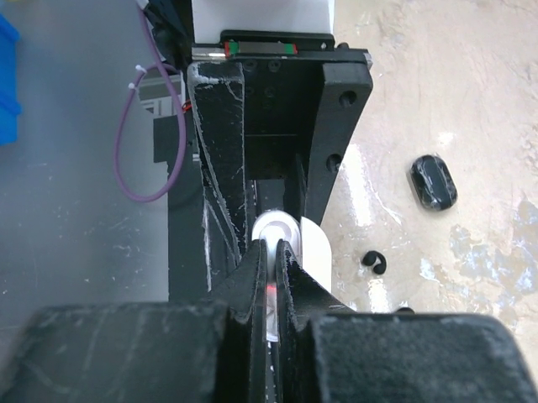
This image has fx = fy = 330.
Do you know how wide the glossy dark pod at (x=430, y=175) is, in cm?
Somewhere near 3.9 centimeters.
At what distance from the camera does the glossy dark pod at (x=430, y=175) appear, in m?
Its depth is about 0.367 meters.
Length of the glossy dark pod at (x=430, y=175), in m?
It measures roughly 0.064 meters.
